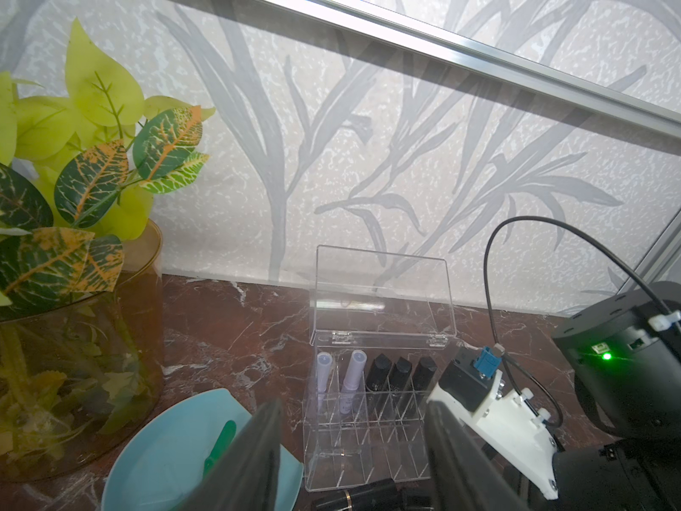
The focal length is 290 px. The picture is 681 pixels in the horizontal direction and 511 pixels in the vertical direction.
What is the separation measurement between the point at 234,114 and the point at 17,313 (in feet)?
1.092

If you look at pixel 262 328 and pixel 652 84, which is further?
pixel 652 84

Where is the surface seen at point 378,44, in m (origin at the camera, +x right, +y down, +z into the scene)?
(0.053, -0.276, 0.396)

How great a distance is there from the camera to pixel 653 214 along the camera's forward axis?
57.8 centimetres

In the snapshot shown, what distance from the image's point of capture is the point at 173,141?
0.214 m

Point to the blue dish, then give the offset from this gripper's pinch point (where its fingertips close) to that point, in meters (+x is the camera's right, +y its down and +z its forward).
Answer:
[175, 441], offset (-0.160, 0.115, 0.183)

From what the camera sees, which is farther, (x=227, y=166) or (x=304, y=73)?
(x=227, y=166)

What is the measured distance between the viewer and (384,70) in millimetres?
413

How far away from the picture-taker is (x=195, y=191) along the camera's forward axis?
0.465 m

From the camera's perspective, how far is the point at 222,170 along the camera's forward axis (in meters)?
0.454

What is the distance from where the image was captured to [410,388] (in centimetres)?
32.9

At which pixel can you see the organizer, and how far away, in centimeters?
(364, 441), 31.3 centimeters

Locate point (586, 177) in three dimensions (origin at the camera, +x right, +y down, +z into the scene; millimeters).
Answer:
(471, -139, 527)

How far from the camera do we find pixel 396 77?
41.8cm

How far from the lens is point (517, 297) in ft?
2.122

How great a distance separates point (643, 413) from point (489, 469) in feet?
0.509

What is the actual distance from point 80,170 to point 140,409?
0.689ft

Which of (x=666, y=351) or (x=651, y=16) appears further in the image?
(x=651, y=16)

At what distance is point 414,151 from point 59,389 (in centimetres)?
49.1
